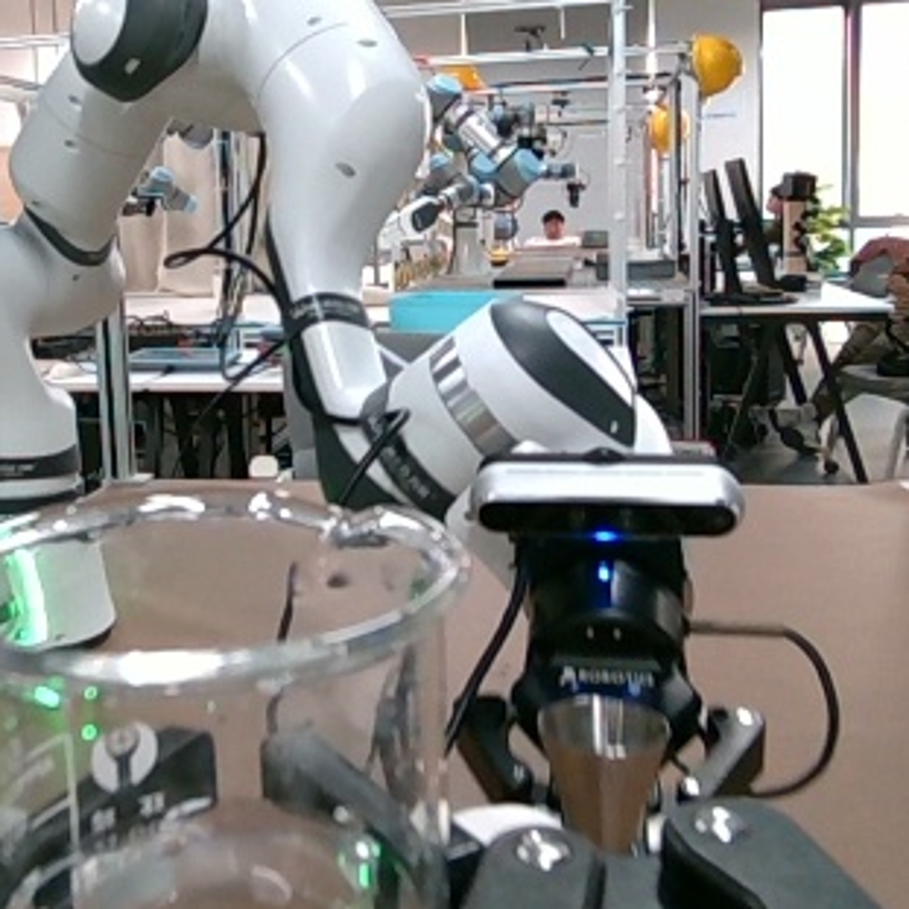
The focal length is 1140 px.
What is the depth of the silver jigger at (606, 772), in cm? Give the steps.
Real span: about 4.3 cm
Opposite edges: (546, 753), (654, 788)
Span in pixels = sqrt((654 - 546)^2 + (788 - 753)^2) = 114 px
Depth = focal length * real span / span in pixels = 1140 * 4.3 / 114 = 43.0 cm
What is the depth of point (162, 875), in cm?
9.4
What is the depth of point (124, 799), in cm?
9.4
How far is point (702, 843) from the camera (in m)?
0.10
